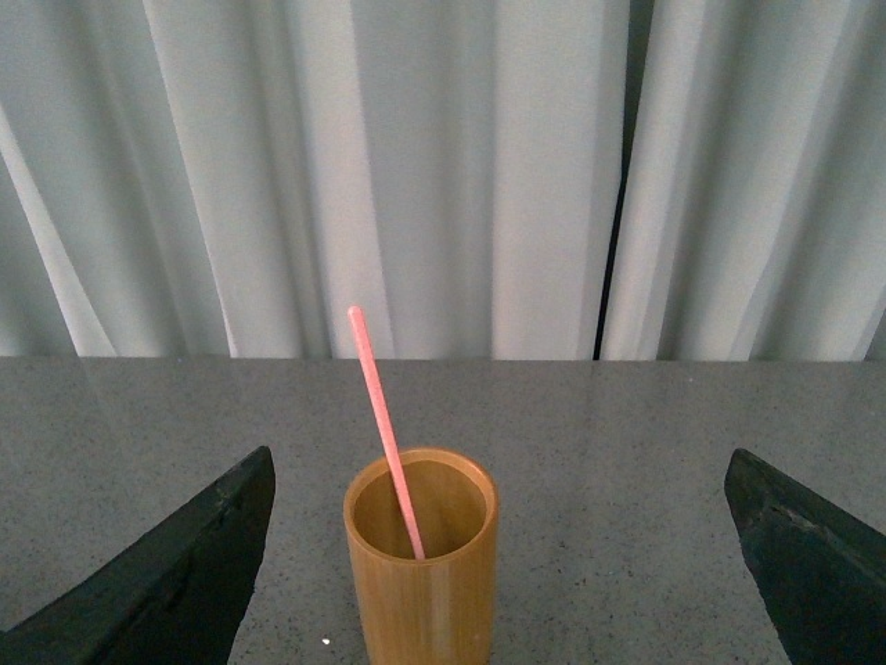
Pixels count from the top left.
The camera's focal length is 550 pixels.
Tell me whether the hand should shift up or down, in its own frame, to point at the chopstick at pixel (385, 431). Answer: The gripper should go down.
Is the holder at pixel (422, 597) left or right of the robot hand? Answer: Confirmed: left.
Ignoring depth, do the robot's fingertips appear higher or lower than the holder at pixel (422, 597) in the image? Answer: In the image, the robot's fingertips appear higher than the holder at pixel (422, 597).
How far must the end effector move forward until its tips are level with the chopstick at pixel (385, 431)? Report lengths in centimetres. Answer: The chopstick at pixel (385, 431) is 17.0 centimetres ahead.
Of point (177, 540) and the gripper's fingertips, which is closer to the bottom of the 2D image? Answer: Point (177, 540) is closer to the bottom edge than the gripper's fingertips.
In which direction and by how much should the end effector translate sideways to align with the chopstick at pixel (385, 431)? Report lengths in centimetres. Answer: About 4.2 centimetres to the left.
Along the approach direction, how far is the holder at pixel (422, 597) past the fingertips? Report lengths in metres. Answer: Something like 0.092 metres.
